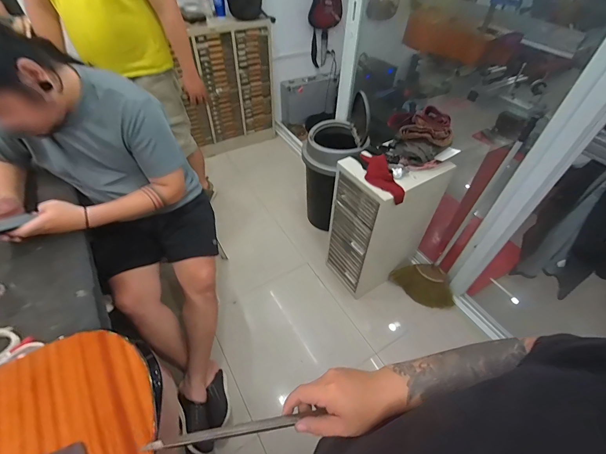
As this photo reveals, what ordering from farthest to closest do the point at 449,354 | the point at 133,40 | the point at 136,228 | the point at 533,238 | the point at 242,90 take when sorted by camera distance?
1. the point at 242,90
2. the point at 533,238
3. the point at 133,40
4. the point at 136,228
5. the point at 449,354

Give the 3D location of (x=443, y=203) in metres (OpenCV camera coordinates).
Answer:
(0.946, -0.160, 2.005)

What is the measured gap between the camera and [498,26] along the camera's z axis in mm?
1503

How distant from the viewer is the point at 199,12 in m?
1.892

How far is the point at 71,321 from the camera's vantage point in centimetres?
68.7

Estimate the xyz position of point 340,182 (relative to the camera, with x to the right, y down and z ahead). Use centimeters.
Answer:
(16.4, -19.1, 129.2)

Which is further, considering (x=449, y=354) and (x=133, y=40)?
(x=133, y=40)

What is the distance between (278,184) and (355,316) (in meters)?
1.168

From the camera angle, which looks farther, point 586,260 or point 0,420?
point 586,260

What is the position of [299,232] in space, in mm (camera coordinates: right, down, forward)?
(-21, 33, 1874)

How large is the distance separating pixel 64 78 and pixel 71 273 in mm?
514

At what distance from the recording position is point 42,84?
70.7 centimetres

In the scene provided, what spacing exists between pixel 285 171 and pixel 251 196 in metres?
0.435

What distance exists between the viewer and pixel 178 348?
116.3 centimetres

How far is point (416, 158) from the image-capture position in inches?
46.74

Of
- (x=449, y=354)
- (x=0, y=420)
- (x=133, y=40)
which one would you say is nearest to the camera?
(x=449, y=354)

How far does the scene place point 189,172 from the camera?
1241 mm

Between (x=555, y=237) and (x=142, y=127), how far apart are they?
1.829 meters

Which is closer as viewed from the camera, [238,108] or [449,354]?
[449,354]

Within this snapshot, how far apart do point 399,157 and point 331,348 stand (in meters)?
0.983

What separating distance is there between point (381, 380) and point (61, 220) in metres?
0.906

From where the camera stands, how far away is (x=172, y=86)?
151.3cm

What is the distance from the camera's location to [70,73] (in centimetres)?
80.6
